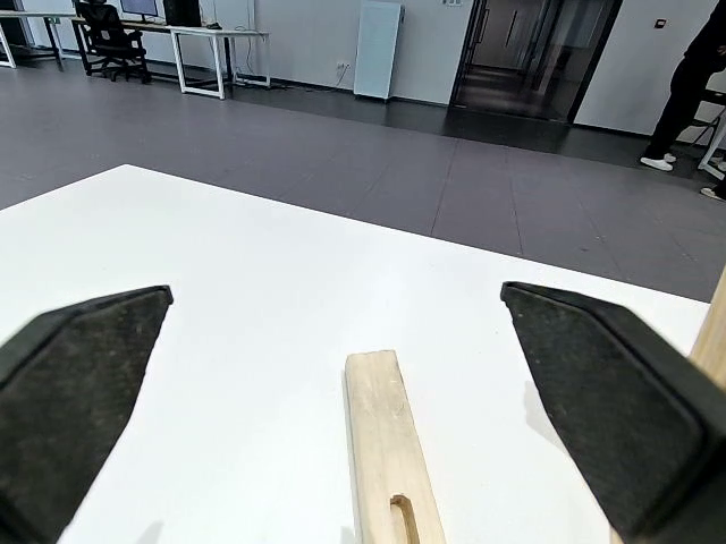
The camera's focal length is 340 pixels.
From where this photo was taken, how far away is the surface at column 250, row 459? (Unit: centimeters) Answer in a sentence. Seen from the camera, the surface at column 250, row 459 lies at a depth of 20.2 cm.
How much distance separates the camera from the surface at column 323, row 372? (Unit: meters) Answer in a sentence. In this image, the depth of the surface at column 323, row 372 is roughly 0.262 m.
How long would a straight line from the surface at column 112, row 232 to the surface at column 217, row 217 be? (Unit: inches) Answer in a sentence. The vector from the surface at column 112, row 232 to the surface at column 217, row 217 has a length of 4.6 in.
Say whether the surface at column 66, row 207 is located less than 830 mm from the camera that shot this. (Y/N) Y
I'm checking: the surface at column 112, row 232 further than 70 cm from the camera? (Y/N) N
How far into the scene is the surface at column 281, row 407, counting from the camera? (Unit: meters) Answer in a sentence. In camera coordinates, the surface at column 281, row 407 has a depth of 0.233 m.
